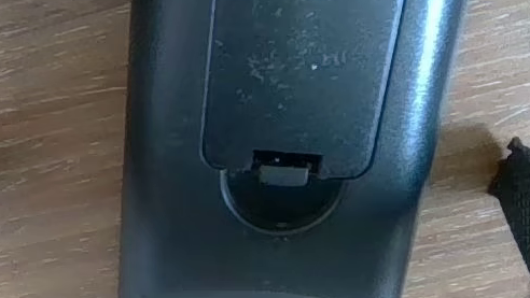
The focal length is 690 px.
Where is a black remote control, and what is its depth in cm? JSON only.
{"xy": [295, 9], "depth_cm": 9.5}
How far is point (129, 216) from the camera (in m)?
0.114
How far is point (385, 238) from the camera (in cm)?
11.0
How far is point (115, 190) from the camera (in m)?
0.133
